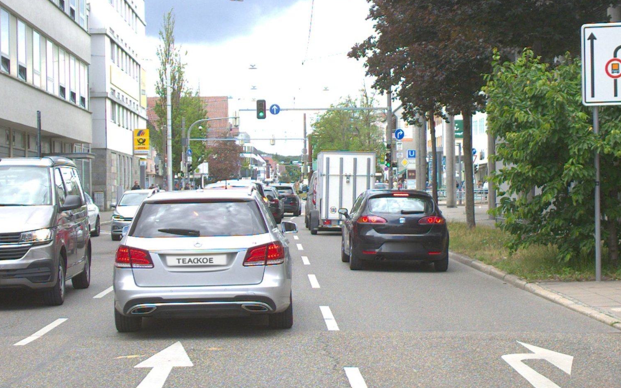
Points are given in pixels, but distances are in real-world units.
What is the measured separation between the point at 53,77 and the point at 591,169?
37.7 metres

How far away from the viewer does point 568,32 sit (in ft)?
91.2

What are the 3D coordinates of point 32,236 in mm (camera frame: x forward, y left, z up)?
(18158, 3580, -541)

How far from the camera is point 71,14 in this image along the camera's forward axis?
2434 inches

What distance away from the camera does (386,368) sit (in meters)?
11.7

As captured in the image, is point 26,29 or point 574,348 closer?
point 574,348

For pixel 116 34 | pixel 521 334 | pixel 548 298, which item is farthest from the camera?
pixel 116 34

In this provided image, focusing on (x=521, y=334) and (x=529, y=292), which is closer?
(x=521, y=334)

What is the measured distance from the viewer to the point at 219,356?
41.6ft

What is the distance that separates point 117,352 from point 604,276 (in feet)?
32.7

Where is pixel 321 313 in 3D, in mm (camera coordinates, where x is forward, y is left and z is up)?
(16680, -124, -1401)

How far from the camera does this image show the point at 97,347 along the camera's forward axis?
1340 centimetres

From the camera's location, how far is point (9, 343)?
1381cm

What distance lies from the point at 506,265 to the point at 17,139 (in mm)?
33121

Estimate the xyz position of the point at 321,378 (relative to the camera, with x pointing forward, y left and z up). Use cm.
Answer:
(1104, -9, -143)

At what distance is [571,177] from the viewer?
825 inches

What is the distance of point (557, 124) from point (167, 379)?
1068 cm

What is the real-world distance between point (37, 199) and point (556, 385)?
32.3 ft

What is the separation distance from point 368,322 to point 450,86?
2113cm

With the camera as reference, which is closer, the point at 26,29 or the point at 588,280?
the point at 588,280

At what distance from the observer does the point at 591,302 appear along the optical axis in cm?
1788

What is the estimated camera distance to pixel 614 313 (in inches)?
653

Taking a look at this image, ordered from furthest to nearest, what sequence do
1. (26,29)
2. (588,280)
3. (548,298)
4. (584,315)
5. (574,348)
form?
(26,29)
(588,280)
(548,298)
(584,315)
(574,348)
